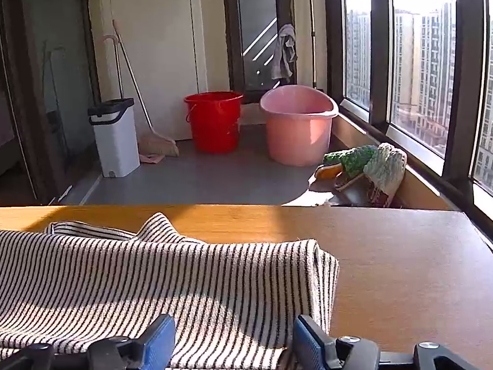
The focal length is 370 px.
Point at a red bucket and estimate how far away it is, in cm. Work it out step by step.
Location: (213, 120)
Endpoints: (189, 124), (238, 122)
Size in pixels = sqrt((238 - 189)^2 + (124 - 122)^2) = 49 px
Real size: about 28.0 cm
Depth = focal length * real size / size in pixels = 370 * 28.0 / 49 = 211.4 cm
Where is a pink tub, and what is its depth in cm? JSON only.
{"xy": [296, 125], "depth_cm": 170.6}
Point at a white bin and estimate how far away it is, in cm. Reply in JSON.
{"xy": [116, 137], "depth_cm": 171.9}
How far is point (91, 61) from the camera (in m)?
1.961
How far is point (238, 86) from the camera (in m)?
2.173
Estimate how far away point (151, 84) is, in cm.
205.0
